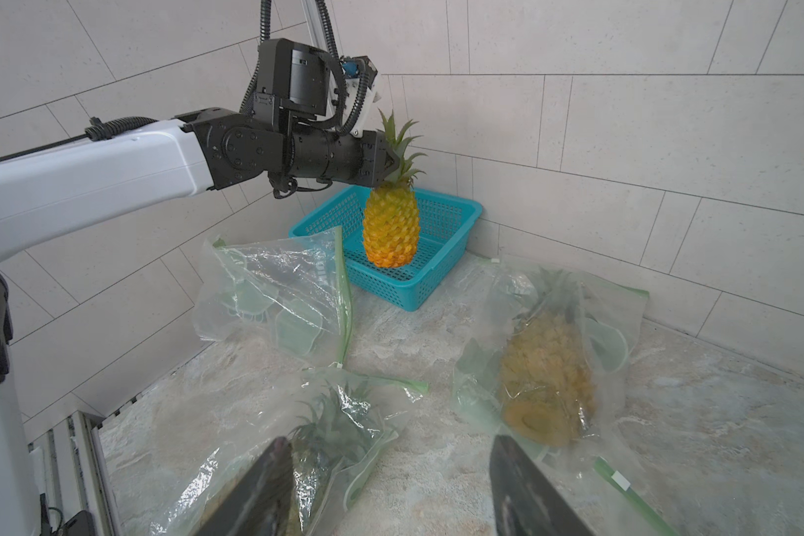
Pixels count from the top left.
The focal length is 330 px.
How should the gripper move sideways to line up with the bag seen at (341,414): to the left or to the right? Left.
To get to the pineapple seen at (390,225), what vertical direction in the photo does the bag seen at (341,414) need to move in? Up.
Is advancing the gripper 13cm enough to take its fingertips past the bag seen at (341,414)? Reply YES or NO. NO.
